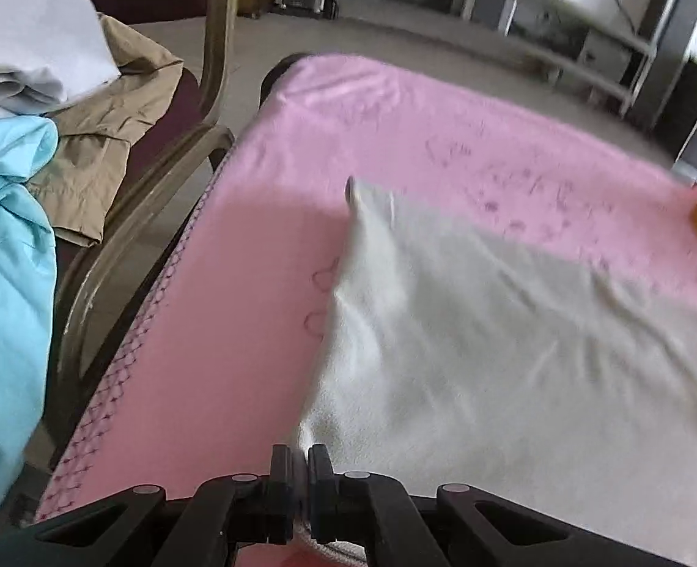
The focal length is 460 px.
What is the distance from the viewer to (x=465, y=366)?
0.241 m

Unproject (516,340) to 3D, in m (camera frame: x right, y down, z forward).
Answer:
(0.103, 0.032, 0.263)

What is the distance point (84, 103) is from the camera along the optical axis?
0.836 feet

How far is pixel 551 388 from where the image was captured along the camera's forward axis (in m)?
0.247

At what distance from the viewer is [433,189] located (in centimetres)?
37.0

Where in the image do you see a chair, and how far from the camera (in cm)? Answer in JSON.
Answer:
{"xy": [154, 187], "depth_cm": 27.9}

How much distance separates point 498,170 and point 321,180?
18.7cm

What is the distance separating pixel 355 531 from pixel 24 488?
6.64 inches

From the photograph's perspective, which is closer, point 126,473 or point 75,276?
point 126,473

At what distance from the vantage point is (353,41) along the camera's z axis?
1.847 meters

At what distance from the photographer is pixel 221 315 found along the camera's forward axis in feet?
0.795

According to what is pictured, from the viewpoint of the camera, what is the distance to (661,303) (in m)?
0.350

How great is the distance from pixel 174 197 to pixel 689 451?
43.5 centimetres

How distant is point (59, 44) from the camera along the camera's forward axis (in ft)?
0.607

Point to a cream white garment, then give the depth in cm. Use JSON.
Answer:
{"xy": [515, 346], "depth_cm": 25.9}

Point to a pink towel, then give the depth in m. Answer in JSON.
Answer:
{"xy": [252, 236], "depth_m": 0.289}

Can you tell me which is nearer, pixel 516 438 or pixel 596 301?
pixel 516 438

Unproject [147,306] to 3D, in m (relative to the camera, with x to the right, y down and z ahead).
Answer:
(-0.112, 0.011, 0.238)

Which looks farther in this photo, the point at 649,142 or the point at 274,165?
the point at 649,142

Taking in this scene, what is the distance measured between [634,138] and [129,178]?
2.470 meters
